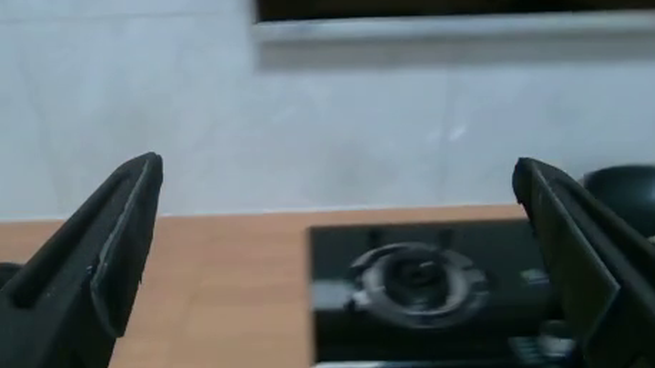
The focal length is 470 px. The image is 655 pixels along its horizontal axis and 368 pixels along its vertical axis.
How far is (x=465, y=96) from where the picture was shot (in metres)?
0.867

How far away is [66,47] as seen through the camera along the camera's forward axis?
790 millimetres

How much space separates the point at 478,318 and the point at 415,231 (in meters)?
0.229

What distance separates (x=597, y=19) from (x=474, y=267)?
17.07 inches

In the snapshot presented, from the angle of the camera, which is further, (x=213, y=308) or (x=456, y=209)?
(x=456, y=209)

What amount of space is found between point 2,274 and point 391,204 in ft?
2.232

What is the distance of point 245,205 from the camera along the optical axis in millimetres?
938

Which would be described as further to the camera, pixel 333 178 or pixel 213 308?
pixel 333 178

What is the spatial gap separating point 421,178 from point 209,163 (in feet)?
1.368

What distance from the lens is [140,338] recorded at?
63.1 centimetres

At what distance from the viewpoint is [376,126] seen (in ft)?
2.891

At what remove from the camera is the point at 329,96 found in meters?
0.851

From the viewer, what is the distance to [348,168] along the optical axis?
915 millimetres

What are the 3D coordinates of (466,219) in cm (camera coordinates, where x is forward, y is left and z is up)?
(91.7, -26.8, -6.9)

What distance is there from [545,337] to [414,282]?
18.6 cm

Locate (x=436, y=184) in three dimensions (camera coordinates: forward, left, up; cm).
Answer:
(94.4, -21.7, 0.0)

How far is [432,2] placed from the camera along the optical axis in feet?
2.328

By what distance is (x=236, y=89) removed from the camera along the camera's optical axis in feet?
2.746

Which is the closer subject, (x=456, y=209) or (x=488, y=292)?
(x=488, y=292)

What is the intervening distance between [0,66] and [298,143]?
54.8 cm

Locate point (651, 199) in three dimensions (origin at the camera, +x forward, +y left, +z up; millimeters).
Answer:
(849, -574, -28)
